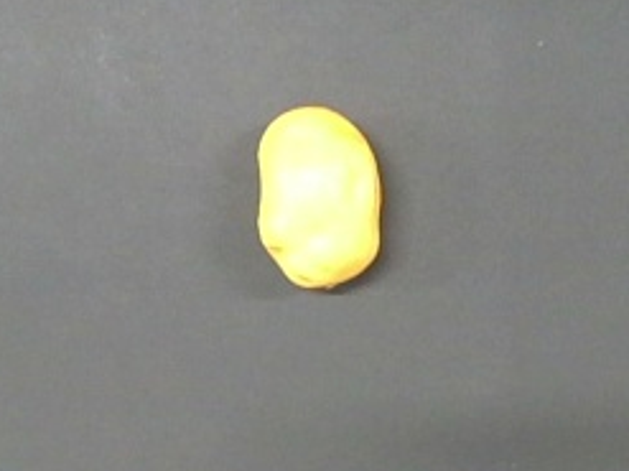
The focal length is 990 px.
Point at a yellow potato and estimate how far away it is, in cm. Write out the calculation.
Position in the image: (322, 194)
Edge pixels: (320, 108), (320, 288)
Size in the image = 288 - 108 = 180 px
Actual size ≈ 9.3 cm
Distance = focal length × actual size / size in the image = 990 × 9.3 / 180 = 51.1 cm
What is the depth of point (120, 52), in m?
0.537
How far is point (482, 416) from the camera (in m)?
0.564
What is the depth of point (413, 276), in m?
0.552
